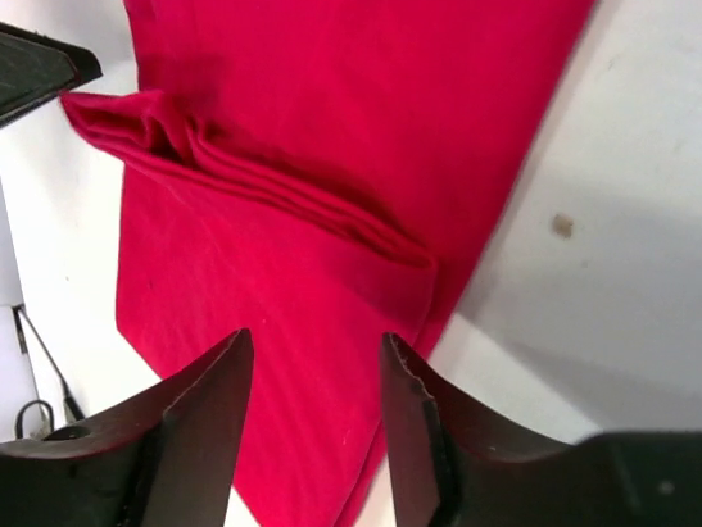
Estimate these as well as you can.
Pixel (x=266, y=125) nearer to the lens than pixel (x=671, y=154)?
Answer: no
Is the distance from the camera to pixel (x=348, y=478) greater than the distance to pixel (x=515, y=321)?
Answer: yes
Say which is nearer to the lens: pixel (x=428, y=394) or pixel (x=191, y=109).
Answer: pixel (x=428, y=394)
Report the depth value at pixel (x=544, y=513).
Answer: approx. 4.7 centimeters
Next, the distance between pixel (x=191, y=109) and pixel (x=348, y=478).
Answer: approx. 17.3 centimeters
